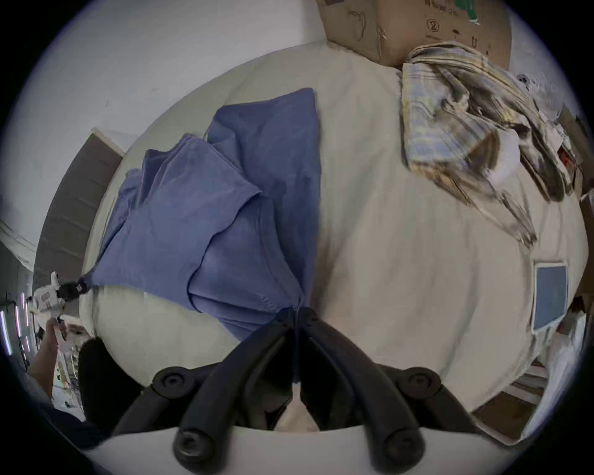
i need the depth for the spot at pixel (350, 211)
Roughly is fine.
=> 0.16m.
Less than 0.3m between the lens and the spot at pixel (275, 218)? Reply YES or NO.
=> YES.
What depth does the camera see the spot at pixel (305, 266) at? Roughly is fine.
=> 0.15m.
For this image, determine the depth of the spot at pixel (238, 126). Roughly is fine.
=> 0.22m.
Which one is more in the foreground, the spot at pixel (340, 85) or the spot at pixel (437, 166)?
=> The spot at pixel (437, 166).
